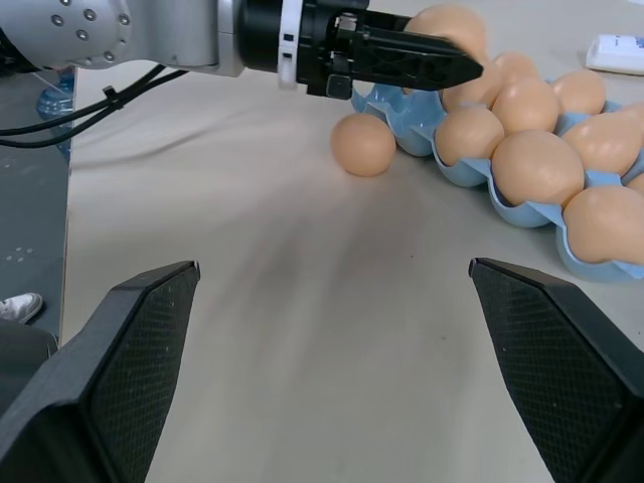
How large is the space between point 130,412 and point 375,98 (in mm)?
305

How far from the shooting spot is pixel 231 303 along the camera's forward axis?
20.7 centimetres

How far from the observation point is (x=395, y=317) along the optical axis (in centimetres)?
19.7

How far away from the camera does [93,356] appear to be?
0.200ft

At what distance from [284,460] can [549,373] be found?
114mm

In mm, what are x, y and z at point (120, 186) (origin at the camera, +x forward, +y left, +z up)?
(286, 141, 39)

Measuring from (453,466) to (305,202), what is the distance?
173 mm

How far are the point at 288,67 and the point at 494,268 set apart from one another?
0.554 ft

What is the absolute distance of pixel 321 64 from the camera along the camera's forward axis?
0.21 m

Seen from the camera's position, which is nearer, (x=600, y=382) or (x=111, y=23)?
(x=600, y=382)

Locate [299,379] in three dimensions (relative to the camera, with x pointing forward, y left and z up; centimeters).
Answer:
(17.5, 0.7, -6.2)

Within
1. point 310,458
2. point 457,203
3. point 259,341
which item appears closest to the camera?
point 310,458

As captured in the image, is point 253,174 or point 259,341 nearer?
point 259,341

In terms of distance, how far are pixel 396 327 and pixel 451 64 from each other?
143mm

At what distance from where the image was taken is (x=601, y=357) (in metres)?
0.06

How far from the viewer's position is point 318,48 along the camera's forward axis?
8.15 inches

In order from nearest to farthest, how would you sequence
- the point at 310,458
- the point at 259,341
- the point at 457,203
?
the point at 310,458 < the point at 259,341 < the point at 457,203

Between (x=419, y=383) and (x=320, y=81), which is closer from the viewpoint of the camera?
(x=419, y=383)

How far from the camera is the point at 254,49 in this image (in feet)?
0.70

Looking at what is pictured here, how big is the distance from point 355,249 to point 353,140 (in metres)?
0.08

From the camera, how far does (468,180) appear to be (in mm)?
257

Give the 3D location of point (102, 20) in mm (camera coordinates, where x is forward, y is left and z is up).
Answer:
(190, 103, 106)

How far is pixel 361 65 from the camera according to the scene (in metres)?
0.21
